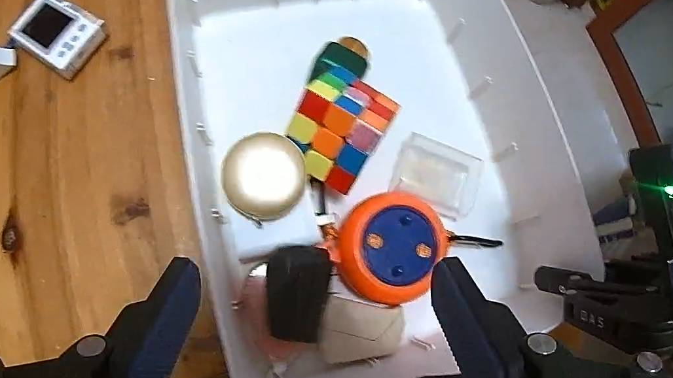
(1) To centre the screen in the photo, should the screen be slid right or left, as seen from the camera? Format: JSON
Solution: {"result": "right"}
(2) From the camera's view, the colour cube @ x=344, y=132 is not on which side of the screen: left or right? Format: JSON
Solution: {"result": "left"}
